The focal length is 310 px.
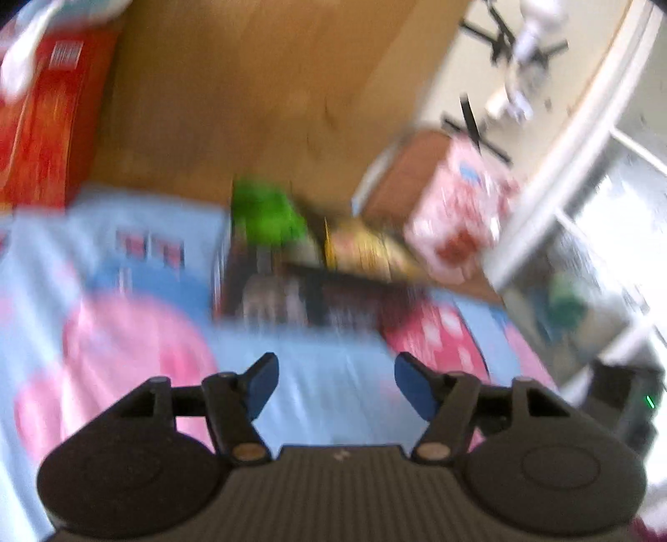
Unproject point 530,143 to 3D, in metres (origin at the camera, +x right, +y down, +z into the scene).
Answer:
(0.412, -0.314, 0.535)

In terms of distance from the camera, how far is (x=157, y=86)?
267 mm

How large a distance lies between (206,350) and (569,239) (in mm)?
742

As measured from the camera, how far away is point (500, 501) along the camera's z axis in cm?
4.2

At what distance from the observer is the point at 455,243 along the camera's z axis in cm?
49.1

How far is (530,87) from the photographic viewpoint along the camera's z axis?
1.271 feet

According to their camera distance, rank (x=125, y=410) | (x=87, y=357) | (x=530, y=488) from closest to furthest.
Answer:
(x=530, y=488)
(x=125, y=410)
(x=87, y=357)

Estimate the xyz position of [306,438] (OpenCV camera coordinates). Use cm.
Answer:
(-2.5, 10.9, 20.5)

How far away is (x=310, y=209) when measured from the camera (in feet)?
1.056

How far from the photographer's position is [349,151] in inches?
17.01

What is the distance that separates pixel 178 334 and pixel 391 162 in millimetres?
404

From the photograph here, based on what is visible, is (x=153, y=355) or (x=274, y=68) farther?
(x=274, y=68)

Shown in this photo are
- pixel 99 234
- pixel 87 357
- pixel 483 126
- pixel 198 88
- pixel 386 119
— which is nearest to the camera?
pixel 87 357

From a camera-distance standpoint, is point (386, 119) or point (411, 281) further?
point (386, 119)

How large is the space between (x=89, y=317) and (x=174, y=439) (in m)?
0.192

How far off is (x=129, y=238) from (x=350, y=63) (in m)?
0.333

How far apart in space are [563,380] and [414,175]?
56.5 centimetres

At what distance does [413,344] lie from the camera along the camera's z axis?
349 mm

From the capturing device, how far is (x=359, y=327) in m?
0.303

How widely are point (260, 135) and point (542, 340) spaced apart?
0.717 m

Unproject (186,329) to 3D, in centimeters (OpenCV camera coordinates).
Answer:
(-12.1, 3.3, 22.2)

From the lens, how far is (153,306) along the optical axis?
220mm

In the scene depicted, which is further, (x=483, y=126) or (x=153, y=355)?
(x=483, y=126)
